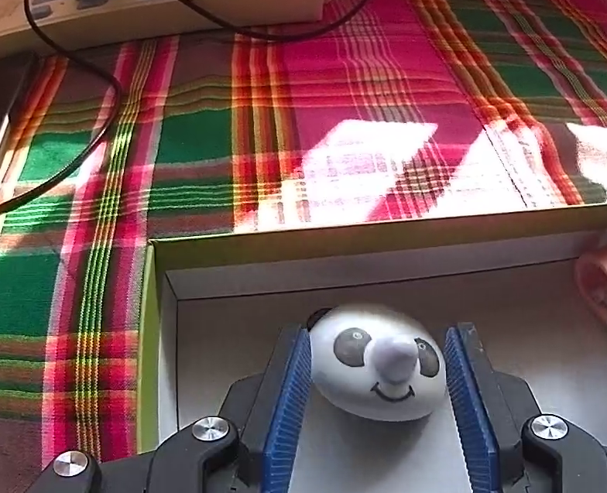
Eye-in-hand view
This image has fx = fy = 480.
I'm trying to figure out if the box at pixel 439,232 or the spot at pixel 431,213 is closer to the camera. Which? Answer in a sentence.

Comparing the box at pixel 439,232 with the spot at pixel 431,213, the nearer to the camera is the box at pixel 439,232.

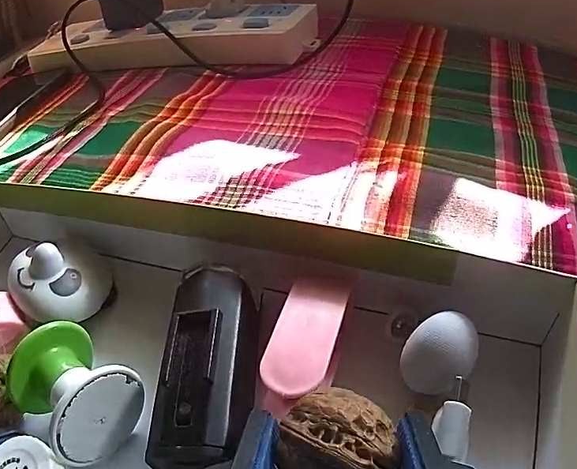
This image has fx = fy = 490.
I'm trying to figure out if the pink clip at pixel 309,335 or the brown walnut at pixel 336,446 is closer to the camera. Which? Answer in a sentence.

Comparing the pink clip at pixel 309,335 with the brown walnut at pixel 336,446, the nearer to the camera is the brown walnut.

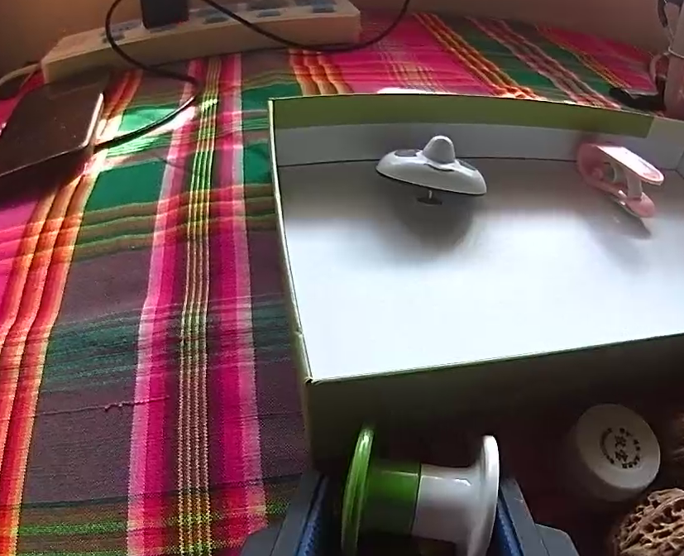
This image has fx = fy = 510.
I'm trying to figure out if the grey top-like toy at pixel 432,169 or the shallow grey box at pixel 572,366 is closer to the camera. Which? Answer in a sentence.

Comparing the grey top-like toy at pixel 432,169 with the shallow grey box at pixel 572,366, the nearer to the camera is the shallow grey box.

